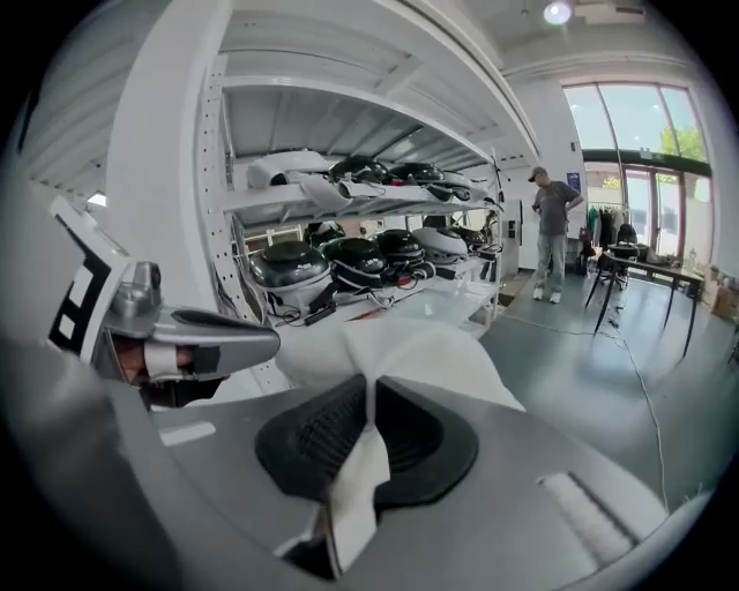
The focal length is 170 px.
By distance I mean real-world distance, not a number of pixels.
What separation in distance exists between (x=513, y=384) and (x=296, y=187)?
5.051 feet

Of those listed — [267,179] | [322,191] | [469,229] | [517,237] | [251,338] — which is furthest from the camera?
[517,237]

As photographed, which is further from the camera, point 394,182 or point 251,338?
point 394,182

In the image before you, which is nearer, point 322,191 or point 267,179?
point 267,179

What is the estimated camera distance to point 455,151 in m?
1.016

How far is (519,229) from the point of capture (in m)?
3.043

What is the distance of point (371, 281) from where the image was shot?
2.275ft

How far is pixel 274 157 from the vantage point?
17.09 inches

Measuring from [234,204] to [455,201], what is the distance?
0.986 metres

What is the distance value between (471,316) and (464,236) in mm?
1040

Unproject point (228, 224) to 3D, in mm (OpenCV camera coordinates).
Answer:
(-396, -185, 373)

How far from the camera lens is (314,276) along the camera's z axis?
1.861 ft

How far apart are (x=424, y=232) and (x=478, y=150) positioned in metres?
0.806

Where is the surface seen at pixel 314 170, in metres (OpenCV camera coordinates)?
(-0.194, -0.399, 0.484)

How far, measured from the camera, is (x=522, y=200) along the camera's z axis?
285.8 cm

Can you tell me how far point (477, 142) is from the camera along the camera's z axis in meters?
2.139

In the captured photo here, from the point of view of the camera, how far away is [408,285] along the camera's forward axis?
0.766 metres

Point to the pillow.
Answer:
(407,352)
